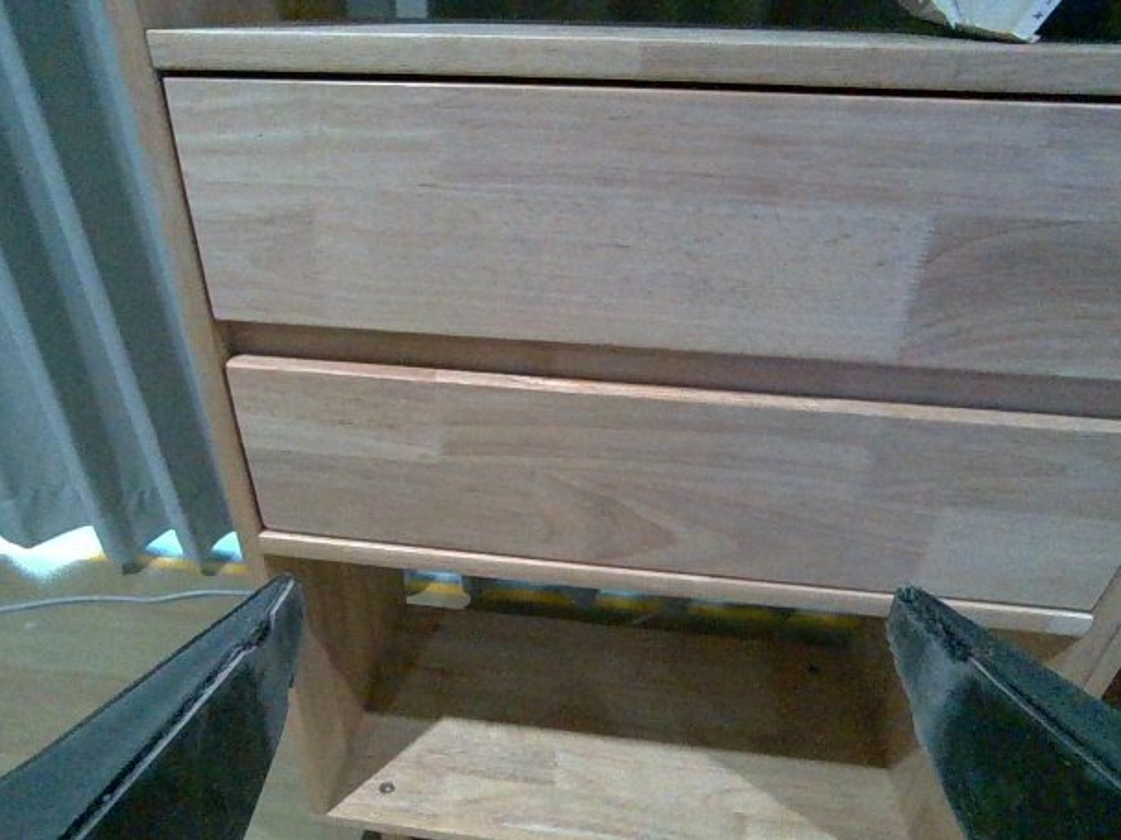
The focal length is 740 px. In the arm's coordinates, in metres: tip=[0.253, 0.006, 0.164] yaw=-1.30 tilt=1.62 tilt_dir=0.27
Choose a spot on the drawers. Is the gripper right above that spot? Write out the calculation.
Drawers: at (641, 222)
Where the gripper would land: below the image
Error right in the image ~ 0.046 m
Error up in the image ~ 0.294 m
Image right, in the arm's axes = (cos(yaw), sin(yaw)) = (cos(-1.30), sin(-1.30)) = (0.267, -0.964)
Image up, in the arm's axes = (-sin(yaw), cos(yaw)) = (0.964, 0.267)
Move = error right * image right + error up * image up = 0.046 * (0.267, -0.964) + 0.294 * (0.964, 0.267) = (0.296, 0.034) m
New position = tip + move = (0.253, 0.006) + (0.296, 0.034) = (0.549, 0.040) m
Distance to move = sqrt(0.296**2 + 0.034**2) = 0.298 m
Lined up (within 0.02 m)? 0.298 >= 0.02, so no
